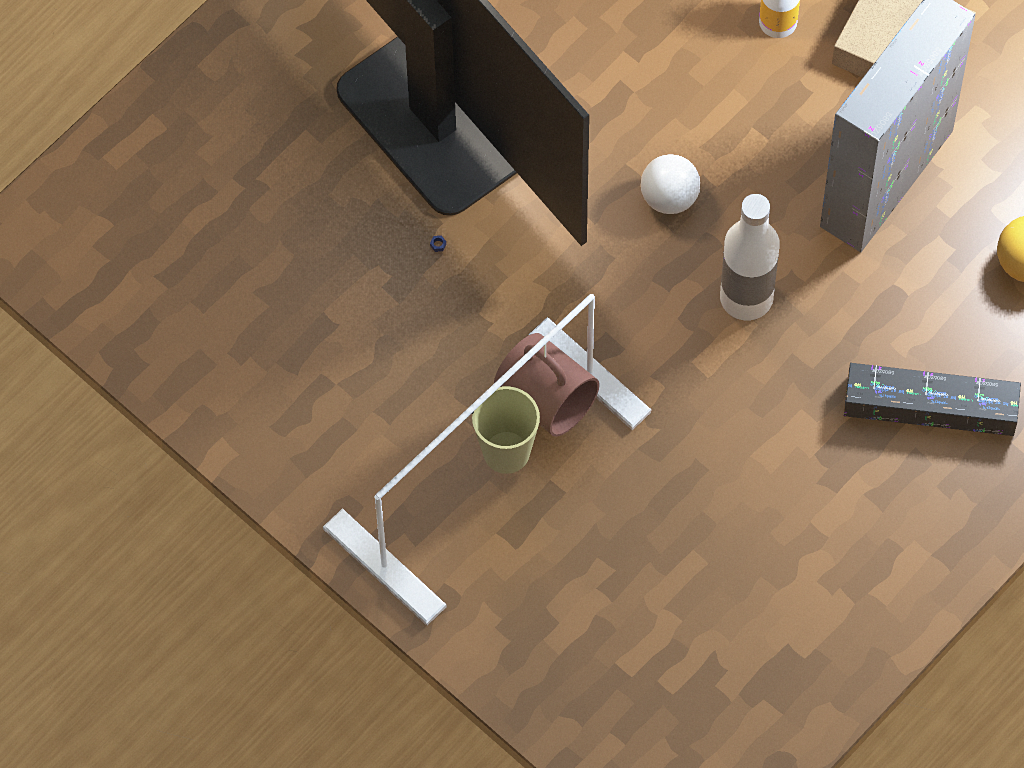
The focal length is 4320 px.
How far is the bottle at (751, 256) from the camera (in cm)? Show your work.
Physical size ≈ 5.9 cm
Edge pixels: (723, 254), (777, 259)
Size in the image = √((777 − 723)² + (259 − 254)²) = 54 px
Distance = focal length × physical size ÷ size in the image = 4320 × 5.9 ÷ 54 = 472.0 cm
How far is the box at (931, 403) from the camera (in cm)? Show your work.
Physical size ≈ 5.8 cm
Edge pixels: (929, 425), (935, 372)
Size in the image = √((935 − 929)² + (425 − 372)²) = 53 px
Distance = focal length × physical size ÷ size in the image = 4320 × 5.8 ÷ 53 = 472.8 cm
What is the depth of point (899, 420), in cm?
475.8
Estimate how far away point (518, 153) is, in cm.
475.6
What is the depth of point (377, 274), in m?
4.840
